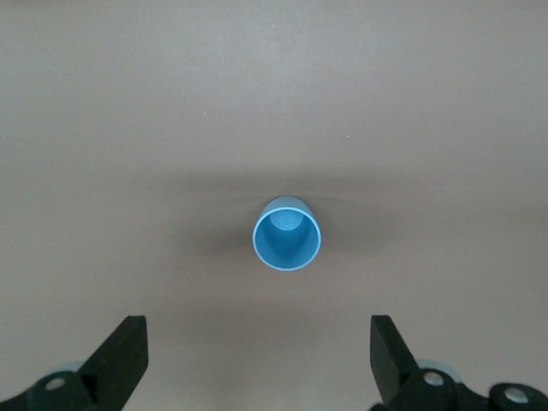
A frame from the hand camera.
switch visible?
no

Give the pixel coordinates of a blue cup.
x=287, y=236

